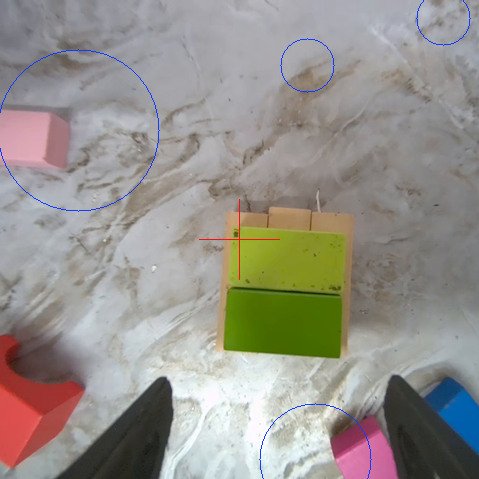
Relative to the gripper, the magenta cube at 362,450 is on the right.
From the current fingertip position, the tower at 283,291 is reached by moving 0.4 centimetres right, 0.1 centimetres up and 5.2 centimetres forward.
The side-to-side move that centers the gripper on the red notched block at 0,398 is 14.1 centimetres left.
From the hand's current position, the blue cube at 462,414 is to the right.
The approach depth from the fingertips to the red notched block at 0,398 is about 2.8 centimetres.
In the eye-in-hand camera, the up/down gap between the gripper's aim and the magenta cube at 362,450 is 7.5 centimetres down.
